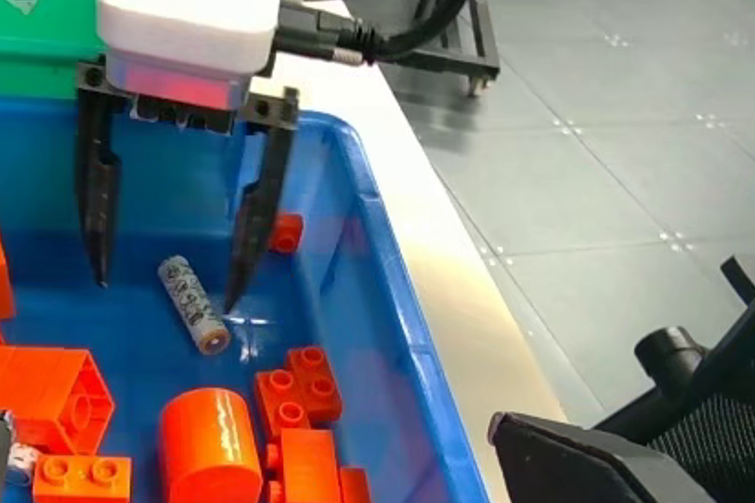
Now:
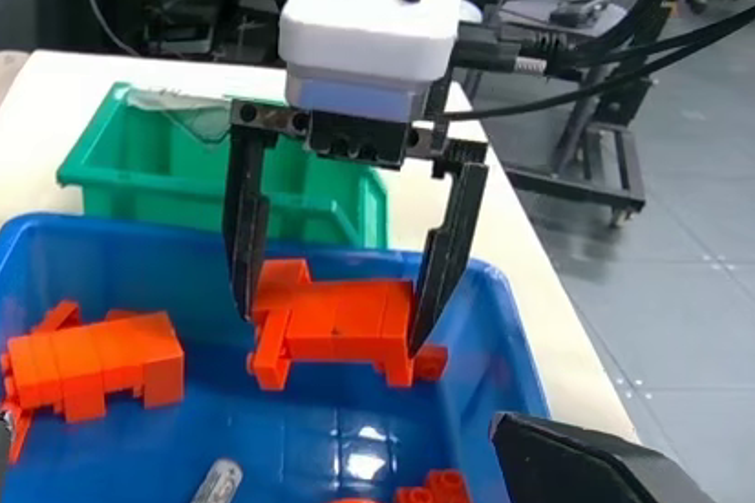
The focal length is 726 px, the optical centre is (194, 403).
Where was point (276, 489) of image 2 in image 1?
[122, 386]
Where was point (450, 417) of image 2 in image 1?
[309, 290]
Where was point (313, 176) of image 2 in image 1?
hidden
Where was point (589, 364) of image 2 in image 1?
[449, 224]
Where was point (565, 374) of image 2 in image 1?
[426, 235]
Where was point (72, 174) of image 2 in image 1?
out of view
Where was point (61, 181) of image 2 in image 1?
out of view
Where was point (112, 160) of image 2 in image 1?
out of view
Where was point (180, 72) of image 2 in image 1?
out of view
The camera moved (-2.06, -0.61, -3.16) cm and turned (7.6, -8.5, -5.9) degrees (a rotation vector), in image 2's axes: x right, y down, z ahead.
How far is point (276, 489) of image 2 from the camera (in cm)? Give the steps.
Same point in image 1: (122, 386)
Lens distortion: small
With the camera's turn undone = (122, 386) rotated by (-7.6, 8.5, 5.9) degrees = (227, 481)
Disparity in x = 227 − 276 = -49 px
Pixels from centre = 227 − 194 = 33 px
Depth = (focal length × move right − pixels from centre × move ahead) / disparity = (726 × (-2.06) − 33 × (-3.16)) / (-49) = (-1495.56 − (-104.28)) / (-49) = -1391.28 / (-49) = 28.4 cm
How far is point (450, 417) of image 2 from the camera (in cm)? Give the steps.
Same point in image 1: (309, 290)
Lens distortion: small
With the camera's turn undone = (309, 290) rotated by (-7.6, 8.5, 5.9) degrees = (427, 403)
Disparity in x = 427 − 450 = -23 px
Pixels from centre = 427 − 194 = 233 px
Depth = (focal length × move right − pixels from centre × move ahead) / disparity = (726 × (-2.06) − 233 × (-3.16)) / (-23) = (-1495.56 − (-736.28)) / (-23) = -759.28 / (-23) = 33.0 cm
